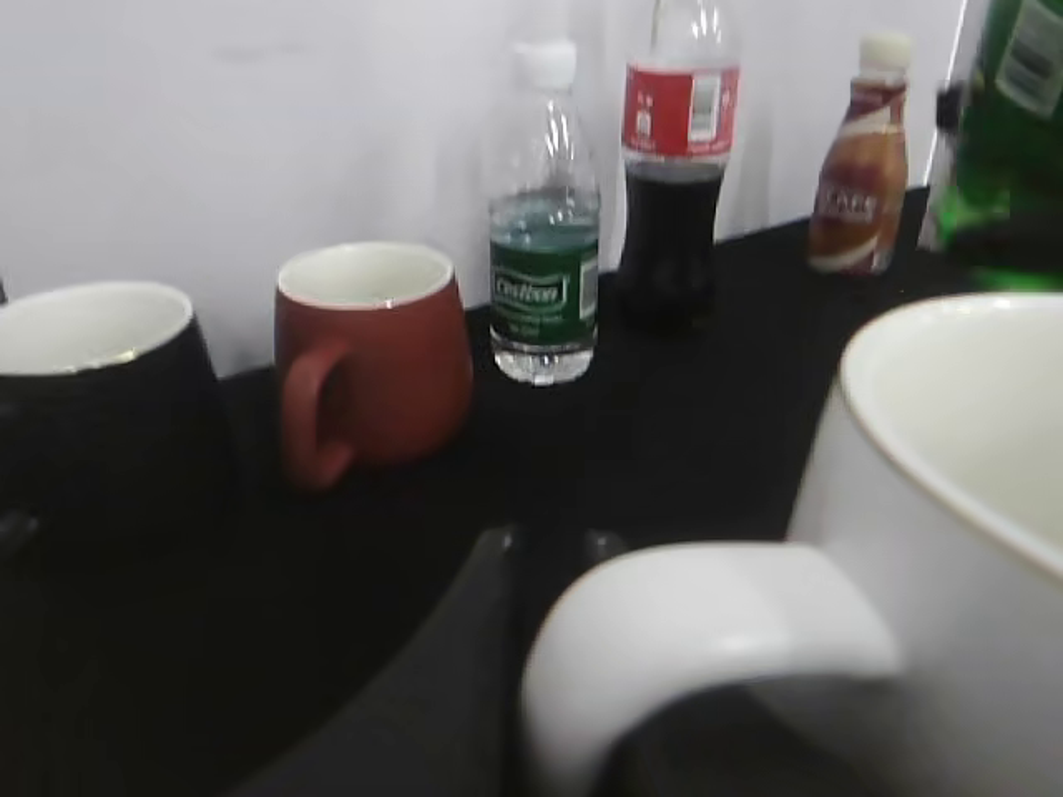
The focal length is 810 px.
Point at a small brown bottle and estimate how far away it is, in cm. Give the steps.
Pixel: (864, 158)
Edge pixels: (845, 273), (891, 33)
Apparent size = sqrt((891 - 845)^2 + (273 - 33)^2) = 244 px
True size ≈ 14.5 cm
Distance from the camera = focal length * true size / apparent size = 810 * 14.5 / 244 = 48.1 cm
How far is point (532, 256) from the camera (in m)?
0.408
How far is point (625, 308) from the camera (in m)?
0.485
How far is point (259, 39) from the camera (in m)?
0.412
